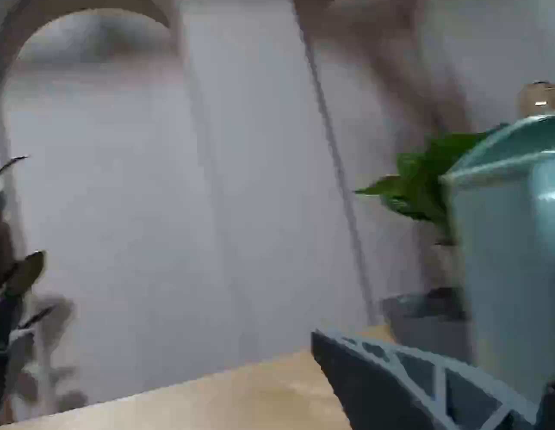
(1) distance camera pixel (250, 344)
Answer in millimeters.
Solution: Approx. 1645 mm
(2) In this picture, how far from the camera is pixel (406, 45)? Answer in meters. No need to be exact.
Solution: Approx. 2.28 m
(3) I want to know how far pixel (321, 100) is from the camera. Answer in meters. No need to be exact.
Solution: Approx. 2.04 m
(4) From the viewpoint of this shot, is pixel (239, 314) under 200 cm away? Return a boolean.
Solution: True
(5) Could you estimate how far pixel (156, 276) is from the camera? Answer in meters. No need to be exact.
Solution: Approx. 1.64 m
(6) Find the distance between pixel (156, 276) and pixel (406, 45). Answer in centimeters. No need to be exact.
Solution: Approx. 176 cm
